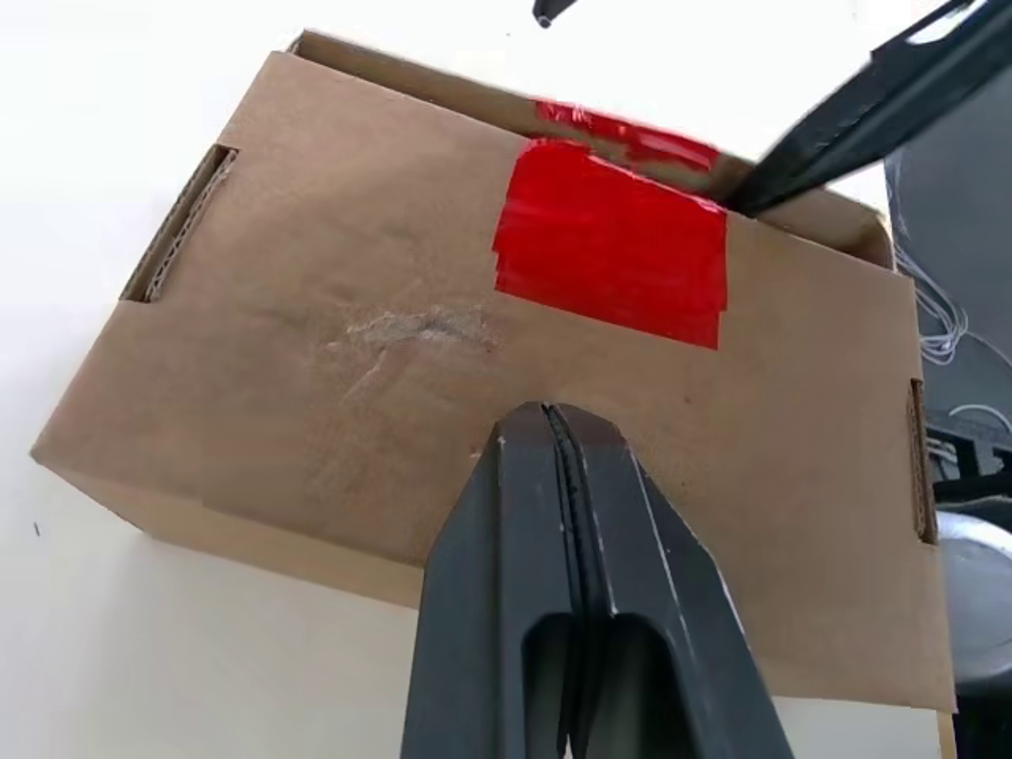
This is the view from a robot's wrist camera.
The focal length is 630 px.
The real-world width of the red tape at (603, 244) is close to 0.04 metres.
